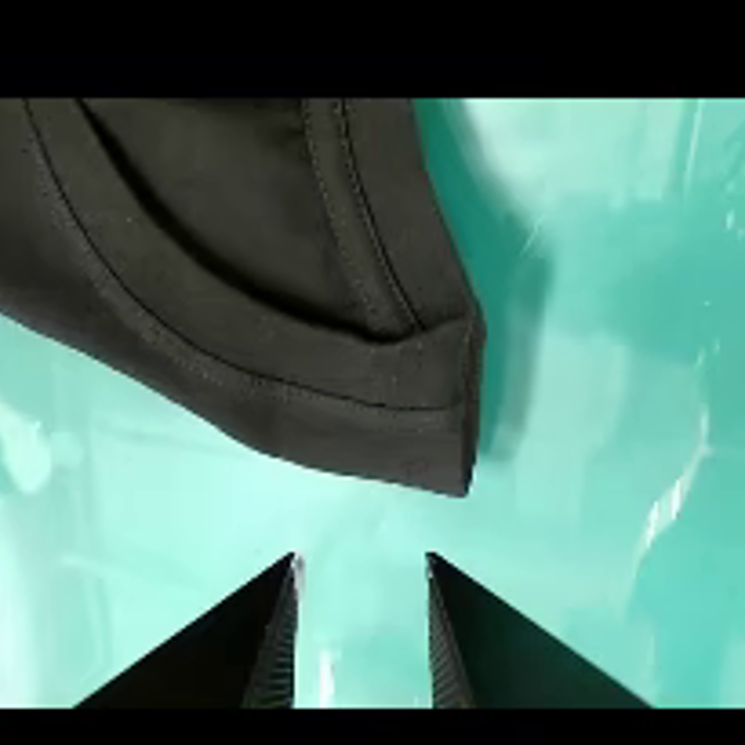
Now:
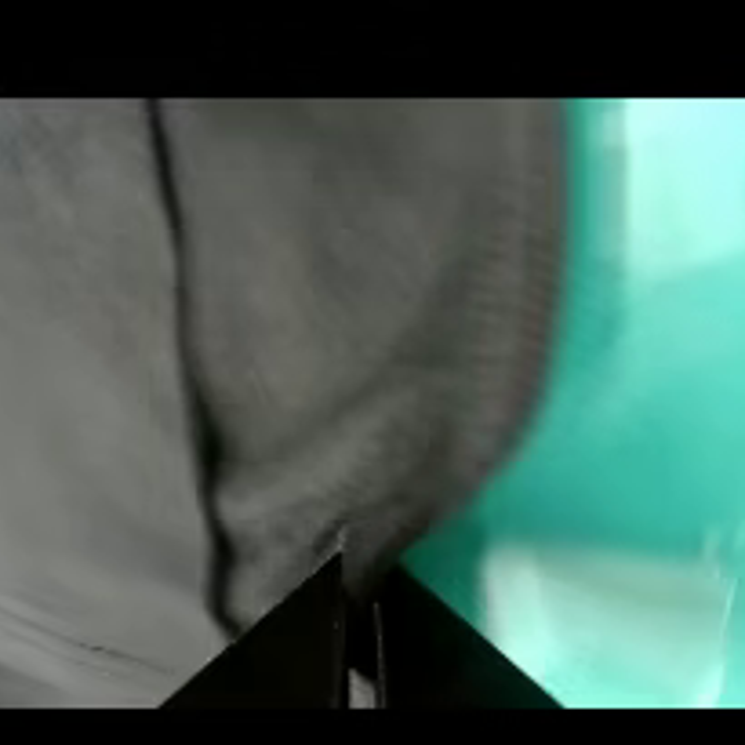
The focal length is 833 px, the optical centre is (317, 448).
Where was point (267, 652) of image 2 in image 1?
on the gripper
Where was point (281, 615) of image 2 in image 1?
on the gripper
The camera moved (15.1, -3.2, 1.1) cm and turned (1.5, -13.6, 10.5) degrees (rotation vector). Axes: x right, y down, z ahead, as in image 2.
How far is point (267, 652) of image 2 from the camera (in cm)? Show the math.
Same point in image 1: it moves with the camera, so can't triangulate
Depth ≈ 12.0 cm
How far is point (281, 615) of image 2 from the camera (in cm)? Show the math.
Same point in image 1: it moves with the camera, so can't triangulate
Depth ≈ 13.3 cm
